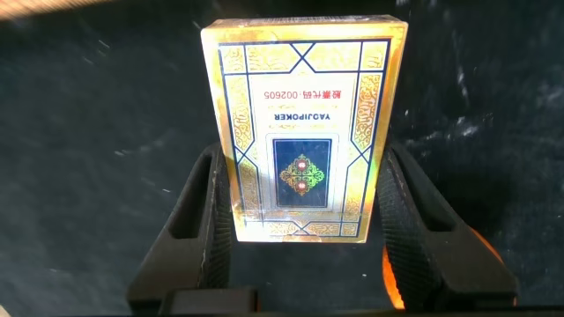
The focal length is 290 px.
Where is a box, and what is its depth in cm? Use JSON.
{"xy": [302, 70], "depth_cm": 8.7}
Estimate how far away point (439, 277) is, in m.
0.066
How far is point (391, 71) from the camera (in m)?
0.085
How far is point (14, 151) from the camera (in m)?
0.237
